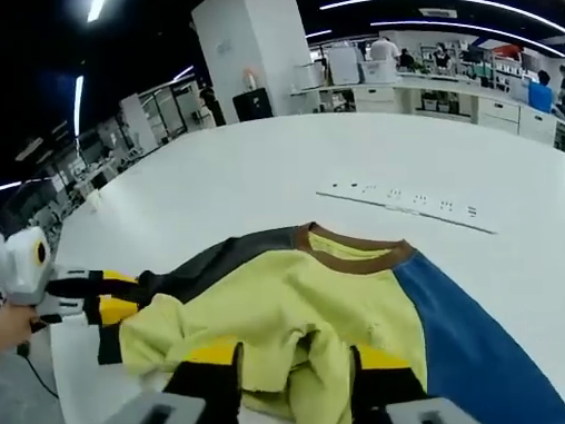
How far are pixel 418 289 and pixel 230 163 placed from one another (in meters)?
0.605

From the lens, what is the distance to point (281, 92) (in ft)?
7.894

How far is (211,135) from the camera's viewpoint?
1230mm

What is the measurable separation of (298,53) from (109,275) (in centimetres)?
306.9

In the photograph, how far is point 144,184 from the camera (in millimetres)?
830

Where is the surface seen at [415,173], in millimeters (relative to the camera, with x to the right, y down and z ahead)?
(246, -78, 386)

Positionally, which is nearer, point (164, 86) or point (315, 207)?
point (315, 207)

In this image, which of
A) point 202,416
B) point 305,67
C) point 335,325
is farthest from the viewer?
point 305,67

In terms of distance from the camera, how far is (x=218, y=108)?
291.4cm

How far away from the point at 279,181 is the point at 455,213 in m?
0.333

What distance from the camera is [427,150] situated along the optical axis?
1.503 ft

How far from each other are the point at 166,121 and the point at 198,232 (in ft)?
20.700

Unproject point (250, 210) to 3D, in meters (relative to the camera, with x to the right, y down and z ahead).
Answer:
(-0.056, -0.002, 0.411)

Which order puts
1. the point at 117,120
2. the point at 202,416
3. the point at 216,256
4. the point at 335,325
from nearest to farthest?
the point at 202,416 → the point at 335,325 → the point at 216,256 → the point at 117,120

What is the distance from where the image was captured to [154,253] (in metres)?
0.383

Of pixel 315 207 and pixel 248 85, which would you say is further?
pixel 248 85

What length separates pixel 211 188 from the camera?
0.552 m

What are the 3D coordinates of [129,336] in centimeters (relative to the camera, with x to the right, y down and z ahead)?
(-16.5, 12.6, 18.4)

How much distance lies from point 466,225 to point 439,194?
83mm

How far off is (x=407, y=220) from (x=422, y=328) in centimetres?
16.4

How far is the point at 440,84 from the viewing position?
1780mm

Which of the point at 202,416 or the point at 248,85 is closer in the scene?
the point at 202,416

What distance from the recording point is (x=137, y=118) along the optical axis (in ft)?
16.006
